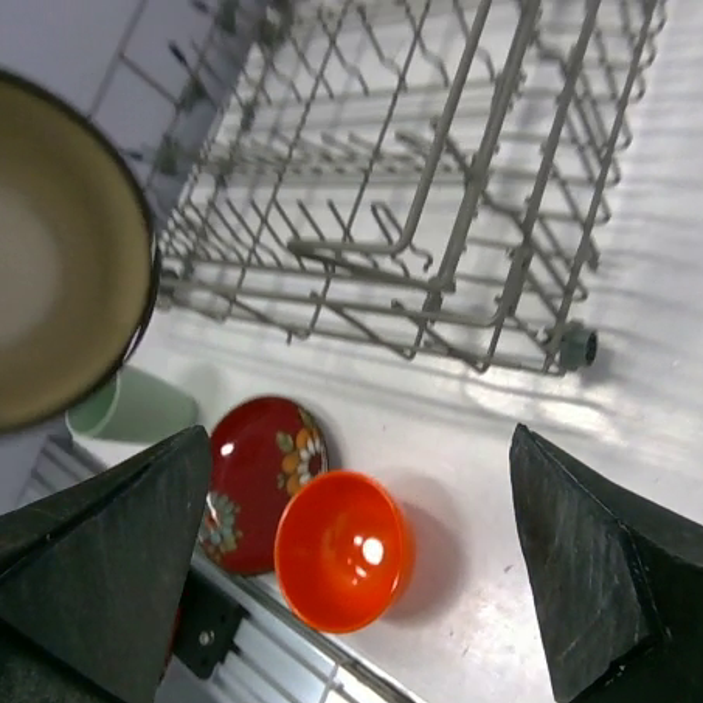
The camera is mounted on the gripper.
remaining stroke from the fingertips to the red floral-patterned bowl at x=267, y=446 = 22.1 cm.
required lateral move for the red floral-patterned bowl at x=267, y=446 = Left.
